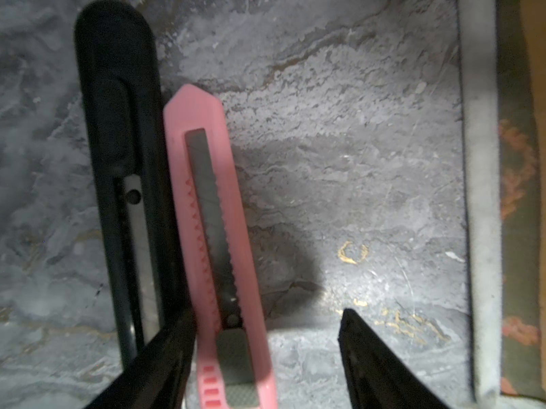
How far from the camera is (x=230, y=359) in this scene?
9.6cm

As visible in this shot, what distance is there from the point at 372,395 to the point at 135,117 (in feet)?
0.404

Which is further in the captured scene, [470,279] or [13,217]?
[470,279]

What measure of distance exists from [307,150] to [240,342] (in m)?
0.081

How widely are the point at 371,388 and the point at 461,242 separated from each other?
0.274ft

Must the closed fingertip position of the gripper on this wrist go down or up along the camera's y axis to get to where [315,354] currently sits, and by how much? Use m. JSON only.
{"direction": "down", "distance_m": 0.022}

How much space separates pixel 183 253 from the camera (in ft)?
0.309

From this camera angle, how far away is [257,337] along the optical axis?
96mm

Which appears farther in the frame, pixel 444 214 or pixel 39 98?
pixel 444 214

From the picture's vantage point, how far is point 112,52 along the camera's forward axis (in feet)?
0.259

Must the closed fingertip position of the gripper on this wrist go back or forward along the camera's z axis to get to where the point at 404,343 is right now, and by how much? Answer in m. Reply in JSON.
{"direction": "forward", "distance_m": 0.022}

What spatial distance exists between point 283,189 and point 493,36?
0.381ft

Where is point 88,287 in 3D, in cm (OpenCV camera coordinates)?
(-8.1, 3.4, 10.1)

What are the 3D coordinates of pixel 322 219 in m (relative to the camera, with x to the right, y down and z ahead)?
(0.023, 0.006, 0.107)

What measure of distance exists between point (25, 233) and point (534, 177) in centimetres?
23.0

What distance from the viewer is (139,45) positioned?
81mm

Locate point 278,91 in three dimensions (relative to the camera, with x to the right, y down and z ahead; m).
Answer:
(0.002, -0.046, 0.098)

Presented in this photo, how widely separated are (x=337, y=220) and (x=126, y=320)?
0.099m

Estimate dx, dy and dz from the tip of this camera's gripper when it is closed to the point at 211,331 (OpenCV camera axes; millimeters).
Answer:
(-24, 3, -1)

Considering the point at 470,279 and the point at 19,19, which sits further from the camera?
the point at 470,279

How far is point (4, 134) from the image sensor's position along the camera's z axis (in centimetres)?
8.9

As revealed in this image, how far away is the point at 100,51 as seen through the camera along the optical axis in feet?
0.257

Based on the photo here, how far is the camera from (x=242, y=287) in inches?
3.75

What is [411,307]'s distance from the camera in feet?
0.385

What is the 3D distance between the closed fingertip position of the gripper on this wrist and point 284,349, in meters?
0.026
